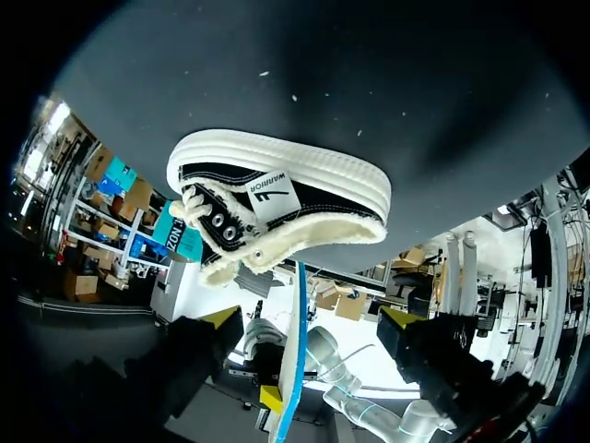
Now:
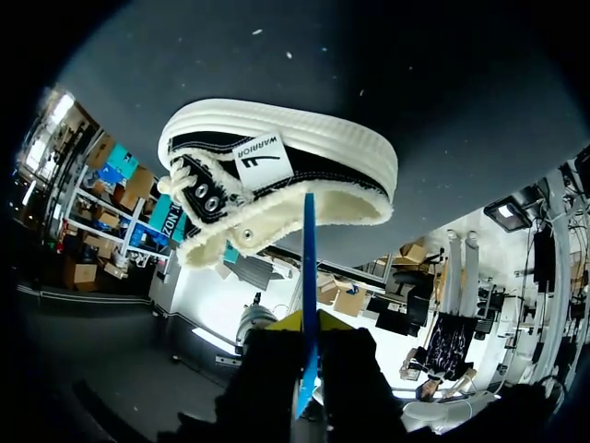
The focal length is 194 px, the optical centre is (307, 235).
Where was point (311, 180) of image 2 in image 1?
[316, 212]
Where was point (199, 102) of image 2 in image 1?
[208, 132]
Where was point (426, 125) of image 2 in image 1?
[416, 158]
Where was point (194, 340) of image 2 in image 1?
hidden
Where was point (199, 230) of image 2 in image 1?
[219, 256]
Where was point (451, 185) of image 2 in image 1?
[440, 205]
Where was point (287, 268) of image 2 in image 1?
[287, 275]
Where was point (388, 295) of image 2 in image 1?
[389, 298]
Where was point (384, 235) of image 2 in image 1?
[381, 248]
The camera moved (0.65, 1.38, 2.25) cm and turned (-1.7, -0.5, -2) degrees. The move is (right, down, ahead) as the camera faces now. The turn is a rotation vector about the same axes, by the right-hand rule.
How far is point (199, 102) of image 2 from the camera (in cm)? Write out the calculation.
In image 1: (208, 132)
Lens distortion: too large to triangulate
Estimated depth: about 12.7 cm
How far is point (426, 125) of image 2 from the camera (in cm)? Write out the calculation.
In image 1: (416, 158)
Lens distortion: too large to triangulate
Estimated depth: about 9.1 cm
